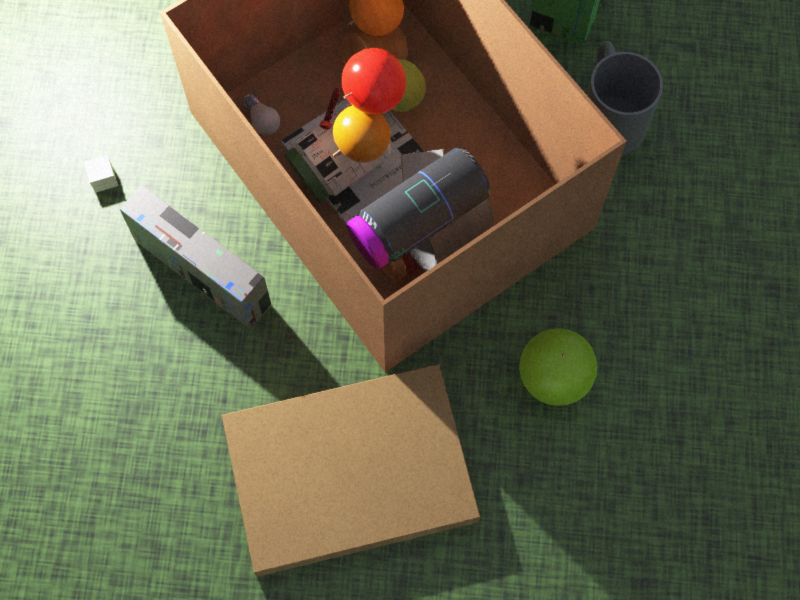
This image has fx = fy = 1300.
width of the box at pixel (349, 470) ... 0.8 feet
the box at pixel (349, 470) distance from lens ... 4.5 feet
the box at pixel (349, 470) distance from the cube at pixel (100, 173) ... 1.5 feet
